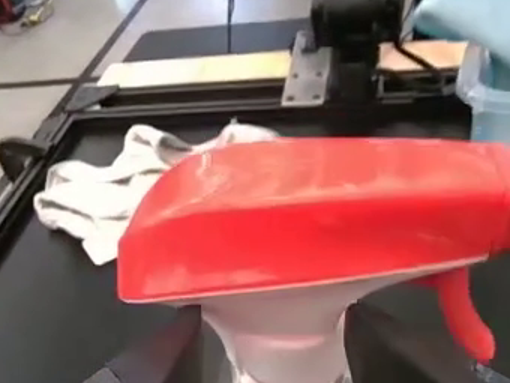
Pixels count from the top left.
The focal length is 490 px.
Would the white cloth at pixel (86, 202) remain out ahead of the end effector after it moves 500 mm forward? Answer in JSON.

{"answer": false}

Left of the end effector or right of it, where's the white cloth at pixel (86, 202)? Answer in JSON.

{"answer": "left"}

